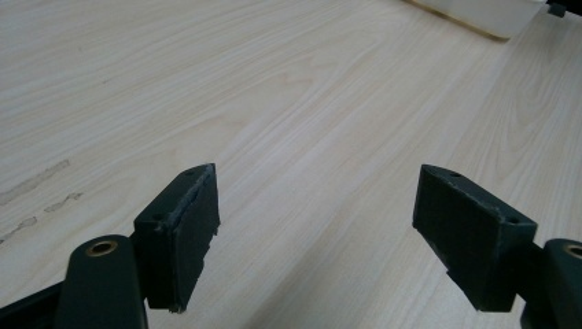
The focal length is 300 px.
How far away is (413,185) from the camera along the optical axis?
0.679ft

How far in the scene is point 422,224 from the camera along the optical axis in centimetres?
10.1

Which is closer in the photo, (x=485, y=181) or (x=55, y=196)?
(x=55, y=196)

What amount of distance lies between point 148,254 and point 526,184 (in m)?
0.259

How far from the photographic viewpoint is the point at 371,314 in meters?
0.152

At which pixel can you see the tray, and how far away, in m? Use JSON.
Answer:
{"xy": [481, 14], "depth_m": 0.354}

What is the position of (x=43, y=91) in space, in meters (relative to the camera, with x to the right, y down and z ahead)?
(-0.182, -0.054, 0.216)

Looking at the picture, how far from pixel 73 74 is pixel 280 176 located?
0.604 feet

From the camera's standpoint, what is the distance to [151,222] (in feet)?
0.213

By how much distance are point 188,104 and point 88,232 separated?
11.1cm

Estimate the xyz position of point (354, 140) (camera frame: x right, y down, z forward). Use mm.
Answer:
(48, -18, 226)

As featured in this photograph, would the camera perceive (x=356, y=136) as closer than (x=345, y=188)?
No

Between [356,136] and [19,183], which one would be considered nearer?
[19,183]

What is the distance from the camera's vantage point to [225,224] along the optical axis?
173 millimetres

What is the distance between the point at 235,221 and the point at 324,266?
0.057 metres

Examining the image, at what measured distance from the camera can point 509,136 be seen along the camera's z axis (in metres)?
0.252

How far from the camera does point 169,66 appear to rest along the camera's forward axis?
0.825ft

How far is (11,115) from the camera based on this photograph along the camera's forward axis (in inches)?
7.85
